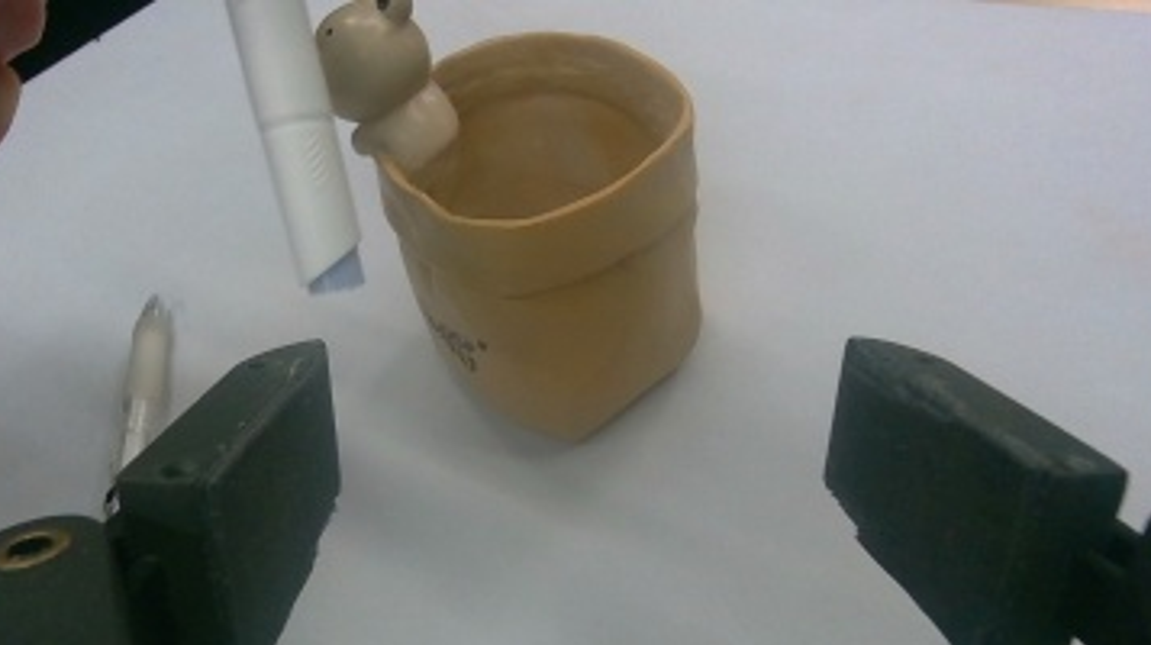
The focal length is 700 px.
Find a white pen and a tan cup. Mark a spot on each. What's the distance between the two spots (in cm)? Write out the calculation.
White pen: at (295, 72), depth: about 11.3 cm
Tan cup: at (546, 346), depth: about 15.9 cm
Difference across the image: about 5.9 cm
Depth difference = 15.9 - 11.3 = 4.6 cm
Distance = sqrt(difference across the image^2 + depth difference^2) = sqrt(5.9^2 + 4.6^2) = 7.5 cm
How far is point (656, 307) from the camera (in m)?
0.17
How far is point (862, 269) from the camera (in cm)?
21.1
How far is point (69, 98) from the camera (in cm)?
39.8
